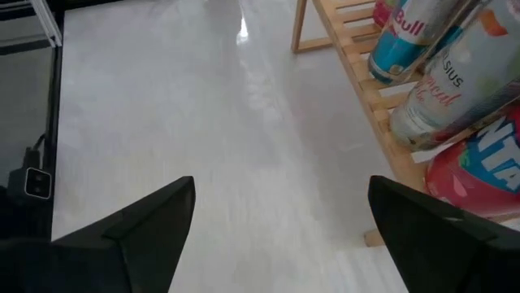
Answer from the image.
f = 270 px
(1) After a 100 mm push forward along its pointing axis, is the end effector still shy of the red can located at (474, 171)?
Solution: no
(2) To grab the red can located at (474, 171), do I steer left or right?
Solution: right
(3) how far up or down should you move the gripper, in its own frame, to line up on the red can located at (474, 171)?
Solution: down: 29 mm
